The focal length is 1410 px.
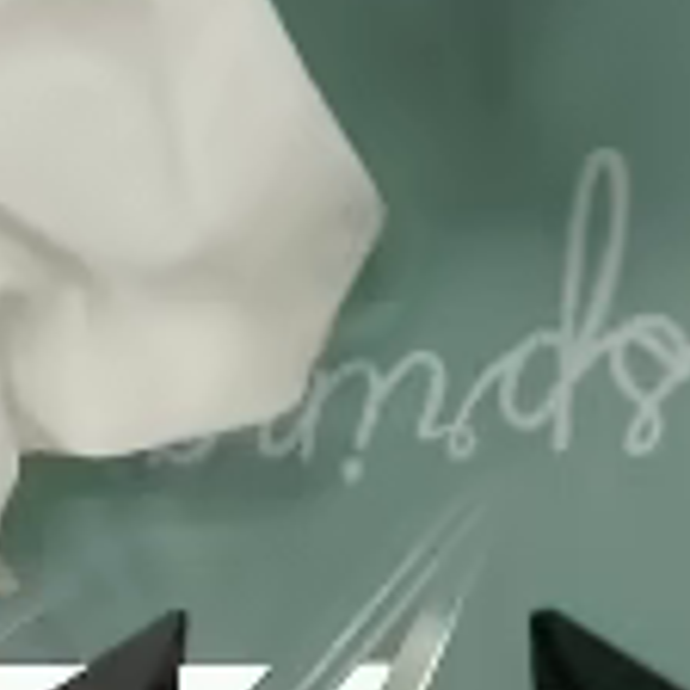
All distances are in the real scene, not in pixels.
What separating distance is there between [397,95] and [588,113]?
1.15 inches

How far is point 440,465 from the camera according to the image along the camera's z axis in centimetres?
23.4

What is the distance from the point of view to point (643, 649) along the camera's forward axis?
231 mm

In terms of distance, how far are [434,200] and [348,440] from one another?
0.05 m

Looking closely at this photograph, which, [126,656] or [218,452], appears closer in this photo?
[126,656]

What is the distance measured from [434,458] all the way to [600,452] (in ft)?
0.09

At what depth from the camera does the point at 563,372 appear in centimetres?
21.8

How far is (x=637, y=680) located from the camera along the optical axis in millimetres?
167

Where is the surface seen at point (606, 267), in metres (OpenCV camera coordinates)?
(0.039, -0.011, 0.208)

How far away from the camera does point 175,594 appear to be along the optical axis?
0.27m

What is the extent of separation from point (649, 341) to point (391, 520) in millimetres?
58

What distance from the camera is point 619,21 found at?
19.4 centimetres

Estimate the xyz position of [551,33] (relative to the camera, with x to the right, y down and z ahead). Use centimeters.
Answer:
(2.9, -4.4, 19.9)

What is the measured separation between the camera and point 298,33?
0.21 metres

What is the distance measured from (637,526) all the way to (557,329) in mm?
35

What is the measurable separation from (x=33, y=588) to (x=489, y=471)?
0.10 meters

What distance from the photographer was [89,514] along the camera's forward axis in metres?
0.27

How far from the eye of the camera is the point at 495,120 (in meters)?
0.21

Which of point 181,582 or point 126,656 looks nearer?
point 126,656

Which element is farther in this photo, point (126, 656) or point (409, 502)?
point (409, 502)

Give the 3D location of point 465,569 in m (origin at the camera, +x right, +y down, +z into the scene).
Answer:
(0.020, 0.038, 0.240)
